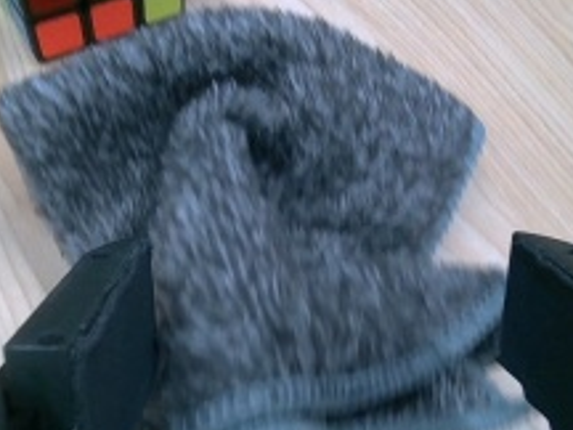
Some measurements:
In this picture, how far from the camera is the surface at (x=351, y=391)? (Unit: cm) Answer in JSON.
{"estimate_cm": 12.1}
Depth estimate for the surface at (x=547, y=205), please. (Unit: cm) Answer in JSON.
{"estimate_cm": 20.2}
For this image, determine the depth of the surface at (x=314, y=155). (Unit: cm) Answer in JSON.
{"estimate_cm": 16.3}
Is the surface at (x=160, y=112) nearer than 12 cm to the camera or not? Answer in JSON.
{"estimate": false}
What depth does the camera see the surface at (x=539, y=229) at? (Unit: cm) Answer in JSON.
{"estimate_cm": 19.7}
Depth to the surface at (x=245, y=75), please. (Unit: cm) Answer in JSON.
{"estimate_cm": 16.2}
